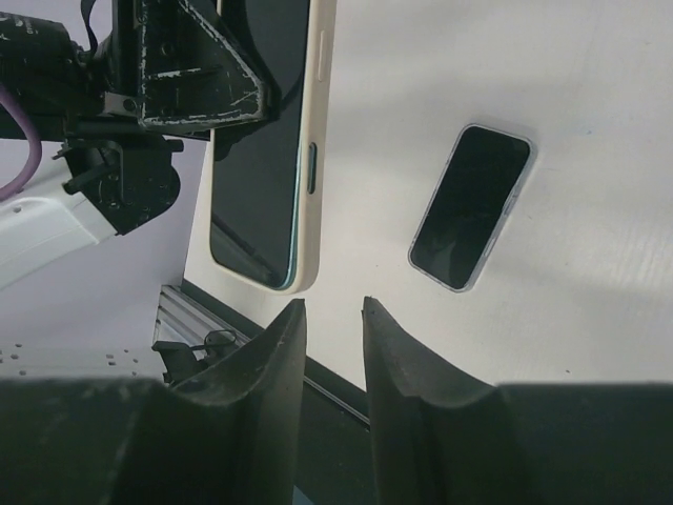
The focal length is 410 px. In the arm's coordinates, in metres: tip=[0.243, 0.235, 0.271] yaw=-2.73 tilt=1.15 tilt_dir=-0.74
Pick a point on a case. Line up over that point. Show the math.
Case: pixel (305, 158)
Where the gripper would land: (549, 303)
Error right in the image ≈ -0.008 m
Error up in the image ≈ 0.056 m
Image right, in the arm's axes = (cos(yaw), sin(yaw)) = (cos(-2.73), sin(-2.73)) = (-0.916, -0.400)
Image up, in the arm's axes = (-sin(yaw), cos(yaw)) = (0.400, -0.916)
Move = error right * image right + error up * image up = -0.008 * (-0.916, -0.400) + 0.056 * (0.400, -0.916) = (0.030, -0.048) m
Target = tip + move = (0.243, 0.235) + (0.030, -0.048) = (0.273, 0.187) m
Length of the move = sqrt(0.030^2 + (-0.048)^2) = 0.057 m
Already lined up (within 0.02 m)? 0.057 >= 0.02, so no
